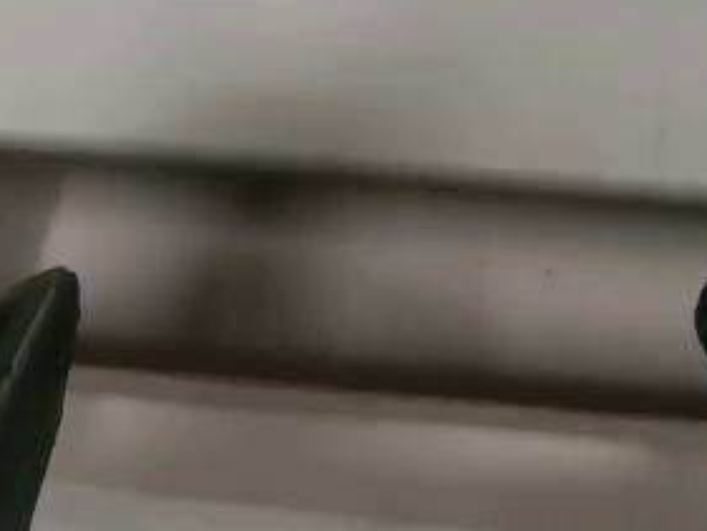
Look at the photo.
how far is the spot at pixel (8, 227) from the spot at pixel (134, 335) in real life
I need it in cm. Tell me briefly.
approx 6.6 cm
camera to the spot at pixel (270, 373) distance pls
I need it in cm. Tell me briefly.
Approximately 33.7 cm.
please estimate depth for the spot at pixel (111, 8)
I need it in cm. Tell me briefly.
The spot at pixel (111, 8) sits about 14.8 cm away.
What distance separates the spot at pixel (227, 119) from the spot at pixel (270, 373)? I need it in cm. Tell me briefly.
18.2 cm or so.
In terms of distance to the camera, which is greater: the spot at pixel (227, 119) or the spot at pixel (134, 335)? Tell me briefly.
The spot at pixel (134, 335), it's more distant.
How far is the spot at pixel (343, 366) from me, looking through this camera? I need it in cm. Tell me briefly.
Depth: 33.9 cm.
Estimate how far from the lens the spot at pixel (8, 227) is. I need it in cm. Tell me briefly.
31.5 cm.
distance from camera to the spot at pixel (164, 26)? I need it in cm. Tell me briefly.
Around 15.1 cm.
